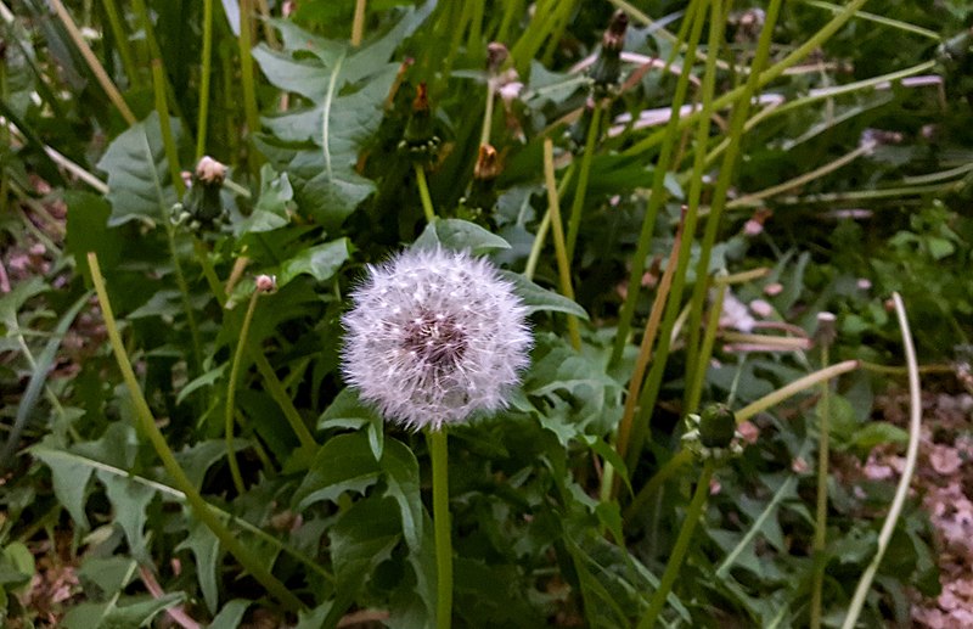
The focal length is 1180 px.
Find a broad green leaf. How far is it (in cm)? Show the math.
Position in the image: (328, 149)
Edge pixels: (302, 211), (386, 66)
Apparent span = √((386 - 302)² + (211 - 66)²) = 168 px
Real span ≈ 5.2 cm
Depth = focal length × real span / apparent span = 1180 × 5.2 / 168 = 36.5 cm
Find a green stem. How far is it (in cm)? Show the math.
Position in the image: (170, 456)
Edge pixels: (88, 254), (287, 607)
Apparent span = √((287 - 88)² + (607 - 254)²) = 405 px
Real span ≈ 11.4 cm
Depth = focal length × real span / apparent span = 1180 × 11.4 / 405 = 33.2 cm
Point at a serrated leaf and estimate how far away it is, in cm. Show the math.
Position in the image: (139, 173)
Edge pixels: (134, 219), (150, 113)
Apparent span = √((150 - 134)² + (219 - 113)²) = 107 px
Real span ≈ 3.5 cm
Depth = focal length × real span / apparent span = 1180 × 3.5 / 107 = 38.6 cm
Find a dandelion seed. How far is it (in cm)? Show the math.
Position in the image: (436, 340)
Edge pixels: (346, 347), (528, 330)
Apparent span = √((528 - 346)² + (347 - 330)²) = 183 px
Real span ≈ 4.2 cm
Depth = focal length × real span / apparent span = 1180 × 4.2 / 183 = 27.1 cm
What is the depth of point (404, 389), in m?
0.266
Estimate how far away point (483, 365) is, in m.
0.268
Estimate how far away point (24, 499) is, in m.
0.395
